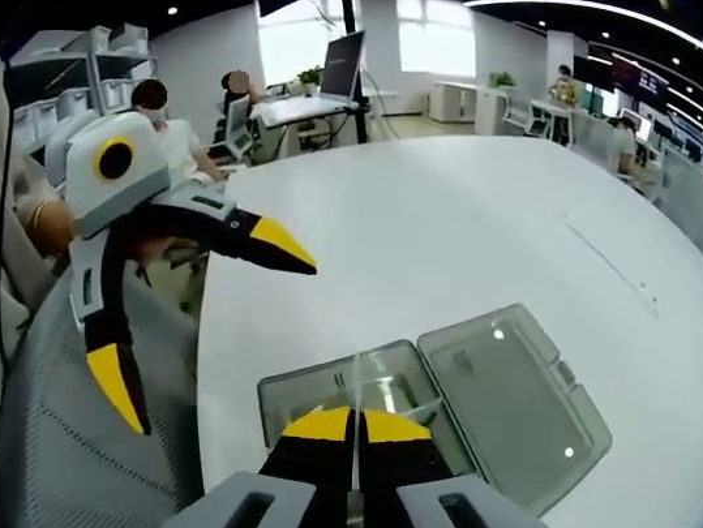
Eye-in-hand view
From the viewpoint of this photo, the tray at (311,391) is 7.4 inches away.
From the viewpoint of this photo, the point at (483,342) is 7.9 inches away.
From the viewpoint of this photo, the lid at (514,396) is 6.3 inches away.
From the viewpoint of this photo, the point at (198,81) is 125.9 inches away.
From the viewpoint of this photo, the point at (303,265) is 6.7 inches away.
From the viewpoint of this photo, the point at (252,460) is 6.5 inches away.
